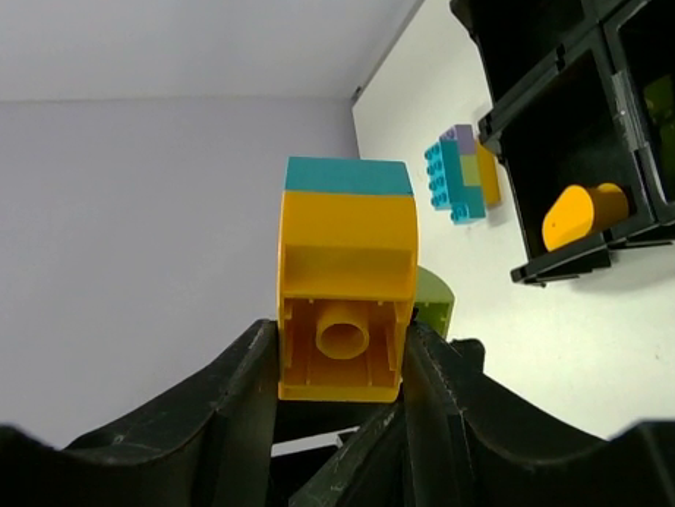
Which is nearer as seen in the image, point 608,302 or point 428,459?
point 428,459

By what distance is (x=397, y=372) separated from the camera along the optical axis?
14.6 centimetres

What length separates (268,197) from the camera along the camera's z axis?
92.5 cm

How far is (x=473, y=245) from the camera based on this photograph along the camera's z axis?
2.033 ft

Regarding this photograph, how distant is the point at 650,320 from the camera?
0.399m

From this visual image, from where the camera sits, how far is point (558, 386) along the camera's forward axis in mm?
500

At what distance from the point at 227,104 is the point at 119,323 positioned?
1.262ft

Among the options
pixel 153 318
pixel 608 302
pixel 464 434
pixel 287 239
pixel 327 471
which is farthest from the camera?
pixel 153 318

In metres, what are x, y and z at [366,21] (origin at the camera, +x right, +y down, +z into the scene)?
(0.040, -0.318, 0.786)

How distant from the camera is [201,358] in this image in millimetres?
842

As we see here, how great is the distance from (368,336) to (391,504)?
6.2 cm

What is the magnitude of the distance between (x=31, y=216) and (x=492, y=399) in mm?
868

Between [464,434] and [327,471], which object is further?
[327,471]

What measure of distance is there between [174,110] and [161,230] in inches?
7.81

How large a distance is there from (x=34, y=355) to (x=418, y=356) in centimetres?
80.1

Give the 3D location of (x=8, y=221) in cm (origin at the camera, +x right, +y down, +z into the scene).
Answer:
(-46.6, -4.5, 81.2)

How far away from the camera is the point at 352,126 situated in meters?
0.993

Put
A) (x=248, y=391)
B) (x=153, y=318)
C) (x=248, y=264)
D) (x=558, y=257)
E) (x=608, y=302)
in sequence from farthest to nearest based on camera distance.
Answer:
(x=248, y=264) → (x=153, y=318) → (x=608, y=302) → (x=558, y=257) → (x=248, y=391)

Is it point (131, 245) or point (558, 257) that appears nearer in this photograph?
point (558, 257)

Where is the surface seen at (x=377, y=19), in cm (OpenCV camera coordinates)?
(5.4, -31.9, 78.5)

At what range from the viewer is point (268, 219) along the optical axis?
3.007ft

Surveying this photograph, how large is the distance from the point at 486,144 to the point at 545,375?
0.218 metres

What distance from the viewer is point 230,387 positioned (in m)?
0.098
